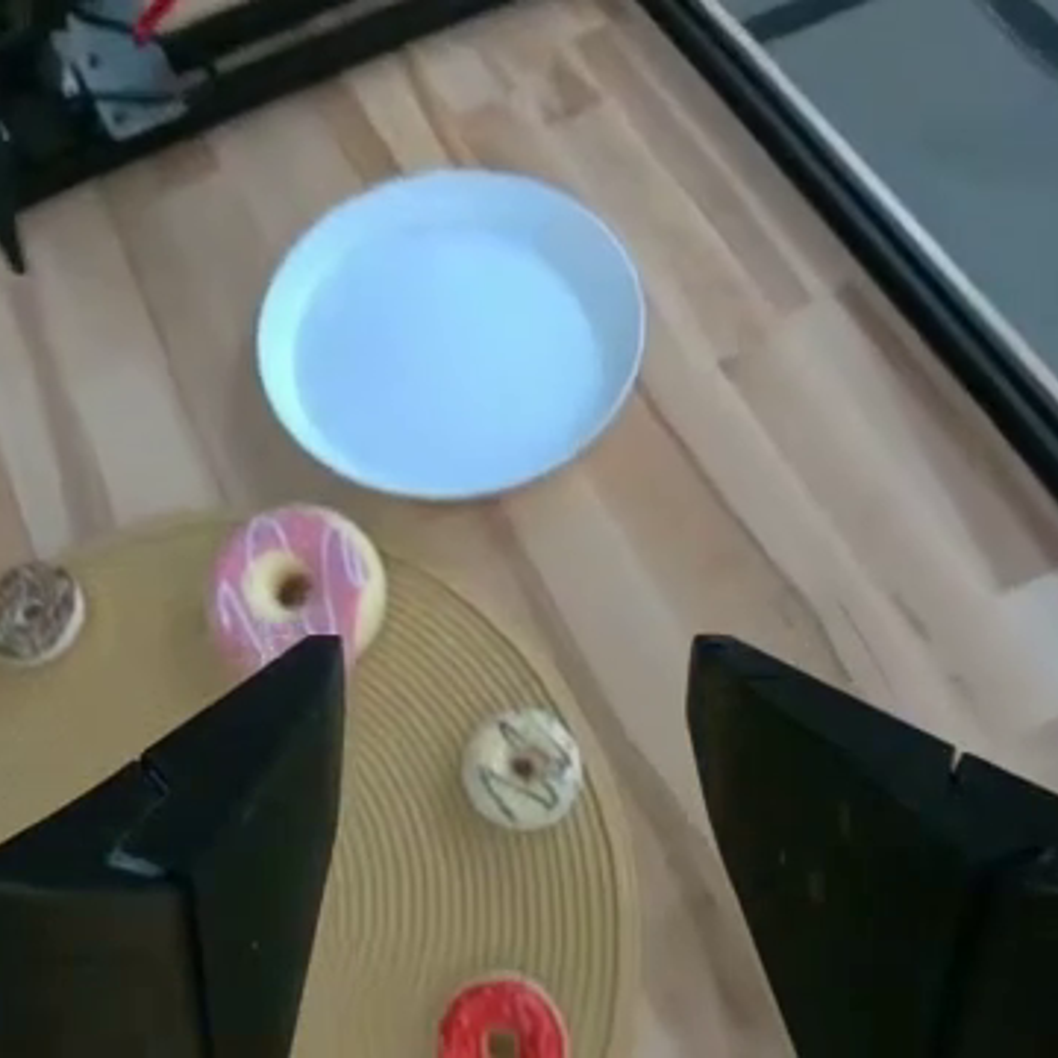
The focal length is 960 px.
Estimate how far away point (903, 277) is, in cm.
48.2
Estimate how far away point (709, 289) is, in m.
0.505
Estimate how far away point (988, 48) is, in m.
1.680
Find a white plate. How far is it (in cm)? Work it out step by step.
Pixel: (454, 312)
Edges: (260, 335), (642, 335)
Size in the image = 642 − 260 = 382 px
True size ≈ 19.5 cm
Distance from the camera = focal length × true size / size in the image = 960 × 19.5 / 382 = 49.0 cm
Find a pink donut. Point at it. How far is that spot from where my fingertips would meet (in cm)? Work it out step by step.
Where the fingertips would meet: at (538, 689), depth ≈ 10.9 cm
Pink donut: at (295, 568), depth ≈ 44.0 cm
Ahead = object depth − fingertip depth = 44.0 − 10.9 = 33.1 cm
Right of the fingertips ≈ -7.9 cm
Down from the fingertips ≈ 0.1 cm
Distance = √(ahead² + right² + down²) = √(33.1² + (-7.9)² + 0.1²) = 34.0 cm
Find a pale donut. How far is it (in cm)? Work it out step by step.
Pixel: (524, 750)
Edges: (462, 769), (580, 769)
Size in the image = 580 − 462 = 118 px
True size ≈ 4.9 cm
Distance from the camera = focal length × true size / size in the image = 960 × 4.9 / 118 = 39.9 cm
